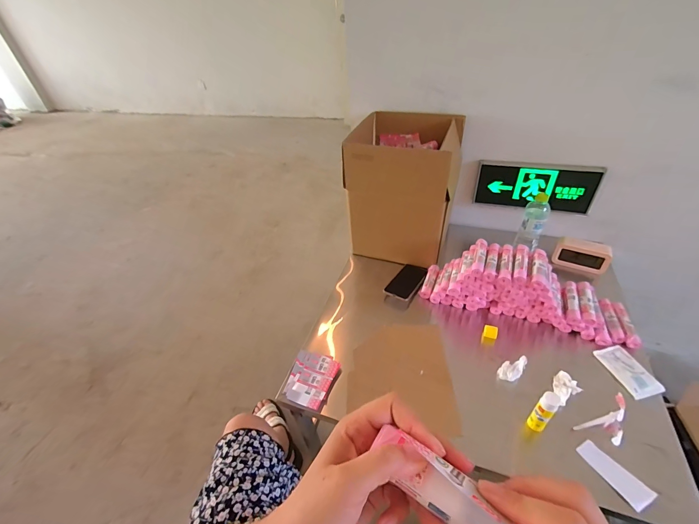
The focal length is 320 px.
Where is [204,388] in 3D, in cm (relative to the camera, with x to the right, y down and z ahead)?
(-59.7, 52.1, 132.0)

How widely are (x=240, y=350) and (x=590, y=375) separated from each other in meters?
1.294

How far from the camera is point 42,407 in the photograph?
1.302 metres

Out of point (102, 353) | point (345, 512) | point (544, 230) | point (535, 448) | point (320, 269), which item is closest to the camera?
point (345, 512)

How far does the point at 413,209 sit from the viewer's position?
0.919 meters

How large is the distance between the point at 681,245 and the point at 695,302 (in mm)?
240

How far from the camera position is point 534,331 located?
882mm

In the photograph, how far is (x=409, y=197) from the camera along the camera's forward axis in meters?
0.897

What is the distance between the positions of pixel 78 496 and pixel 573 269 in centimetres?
178.3

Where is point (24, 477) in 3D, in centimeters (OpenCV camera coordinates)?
(-115.1, 76.3, 113.1)

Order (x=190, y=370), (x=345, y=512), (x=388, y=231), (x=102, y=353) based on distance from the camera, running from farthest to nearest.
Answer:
(x=102, y=353) > (x=190, y=370) > (x=388, y=231) > (x=345, y=512)

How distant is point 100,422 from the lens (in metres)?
1.242

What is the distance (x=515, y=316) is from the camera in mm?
881

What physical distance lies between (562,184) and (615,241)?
0.537 metres

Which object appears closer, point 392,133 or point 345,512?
point 345,512

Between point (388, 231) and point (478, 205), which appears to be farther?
point (478, 205)

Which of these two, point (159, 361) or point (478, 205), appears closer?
point (478, 205)

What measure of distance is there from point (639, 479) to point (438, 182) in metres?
0.723

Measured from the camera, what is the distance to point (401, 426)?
23.0 centimetres

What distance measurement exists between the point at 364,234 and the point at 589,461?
760 millimetres

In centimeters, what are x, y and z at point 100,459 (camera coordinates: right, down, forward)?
(-91.2, 72.7, 117.3)

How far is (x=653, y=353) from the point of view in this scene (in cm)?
137.4

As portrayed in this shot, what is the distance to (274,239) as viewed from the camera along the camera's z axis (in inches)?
85.33
